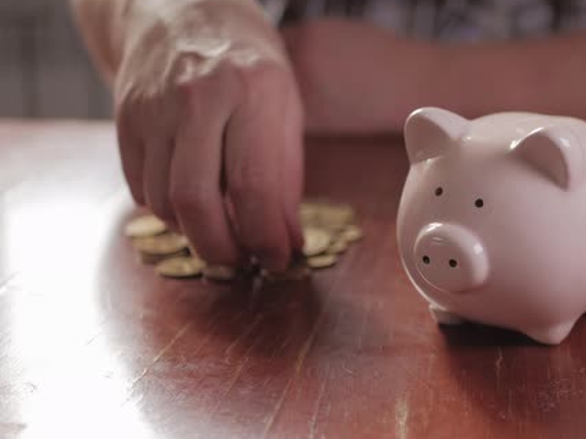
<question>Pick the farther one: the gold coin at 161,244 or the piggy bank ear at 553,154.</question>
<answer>the gold coin</answer>
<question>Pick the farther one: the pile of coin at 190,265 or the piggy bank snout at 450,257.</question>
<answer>the pile of coin</answer>
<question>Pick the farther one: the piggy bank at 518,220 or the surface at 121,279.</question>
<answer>the surface at 121,279</answer>
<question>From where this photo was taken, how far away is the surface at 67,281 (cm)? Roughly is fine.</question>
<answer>62 cm</answer>
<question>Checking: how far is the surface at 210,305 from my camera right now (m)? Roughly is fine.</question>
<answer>0.60 m</answer>
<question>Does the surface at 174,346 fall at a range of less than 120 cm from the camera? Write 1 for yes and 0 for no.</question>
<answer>1</answer>
